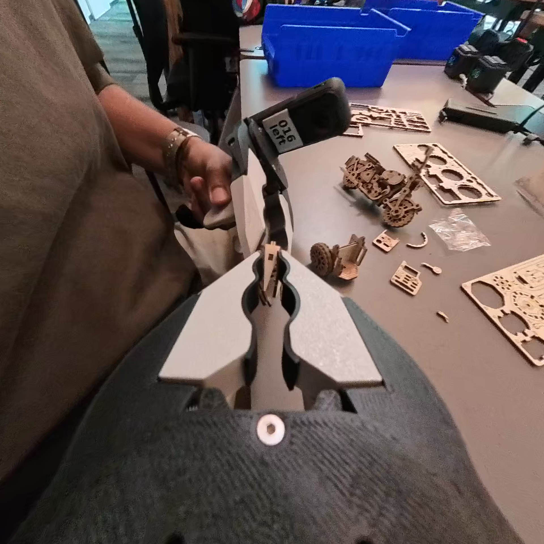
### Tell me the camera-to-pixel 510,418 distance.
Around 18.3 centimeters

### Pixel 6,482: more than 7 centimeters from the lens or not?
Yes

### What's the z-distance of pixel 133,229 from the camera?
Around 23.7 centimeters

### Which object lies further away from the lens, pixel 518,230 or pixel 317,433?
Pixel 518,230

